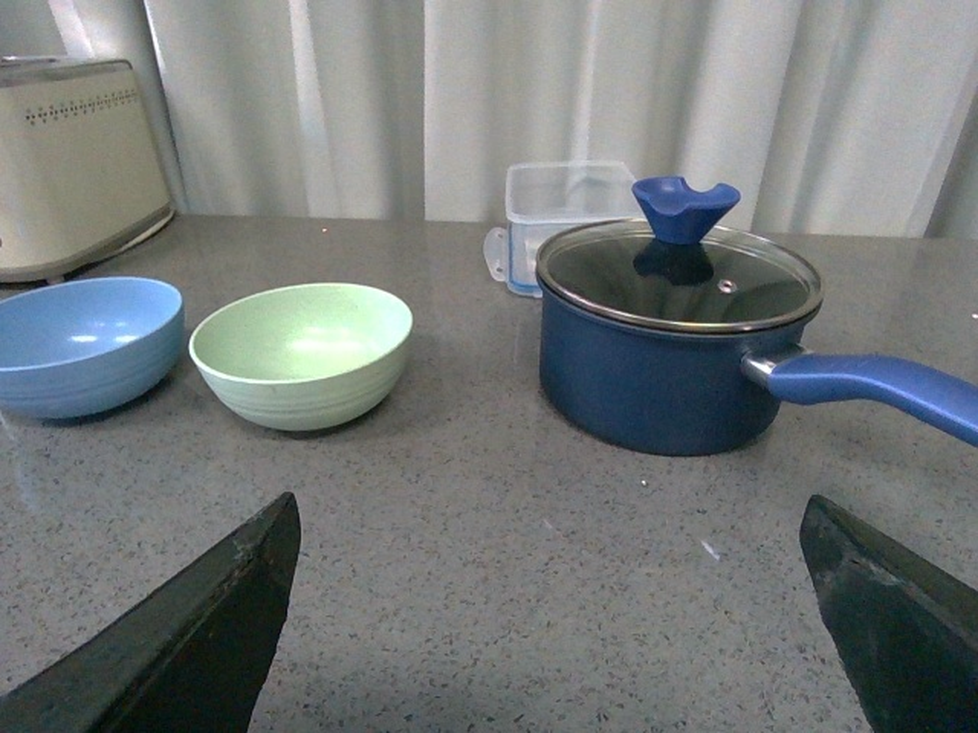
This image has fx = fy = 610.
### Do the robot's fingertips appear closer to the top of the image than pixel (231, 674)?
yes

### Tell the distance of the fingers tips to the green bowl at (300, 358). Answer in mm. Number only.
355

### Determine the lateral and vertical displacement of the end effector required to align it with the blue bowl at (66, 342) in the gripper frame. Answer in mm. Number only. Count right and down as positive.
(-308, 125)

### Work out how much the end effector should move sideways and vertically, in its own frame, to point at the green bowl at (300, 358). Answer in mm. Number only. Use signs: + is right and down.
(-141, 133)

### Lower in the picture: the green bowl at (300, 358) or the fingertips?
the fingertips

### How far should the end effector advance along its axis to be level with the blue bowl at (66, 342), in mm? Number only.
303

